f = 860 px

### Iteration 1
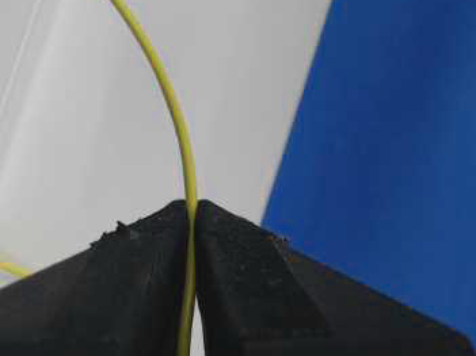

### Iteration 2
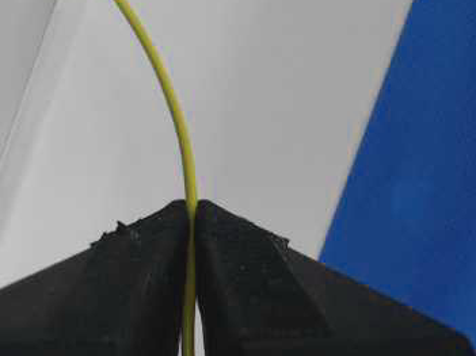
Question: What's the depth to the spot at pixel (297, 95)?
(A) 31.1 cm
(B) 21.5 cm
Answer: B

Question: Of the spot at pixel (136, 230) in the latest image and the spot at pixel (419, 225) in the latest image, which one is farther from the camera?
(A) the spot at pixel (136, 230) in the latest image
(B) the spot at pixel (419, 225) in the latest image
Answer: B

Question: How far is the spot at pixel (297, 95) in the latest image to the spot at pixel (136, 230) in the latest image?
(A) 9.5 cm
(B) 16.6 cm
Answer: A

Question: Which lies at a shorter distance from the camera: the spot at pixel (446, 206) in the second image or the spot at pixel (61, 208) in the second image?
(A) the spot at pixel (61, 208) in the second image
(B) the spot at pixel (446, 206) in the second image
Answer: A

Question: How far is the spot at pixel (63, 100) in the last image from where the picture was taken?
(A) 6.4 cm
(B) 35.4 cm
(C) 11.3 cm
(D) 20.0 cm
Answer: D

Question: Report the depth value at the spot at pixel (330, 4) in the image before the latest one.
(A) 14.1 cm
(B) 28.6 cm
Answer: B

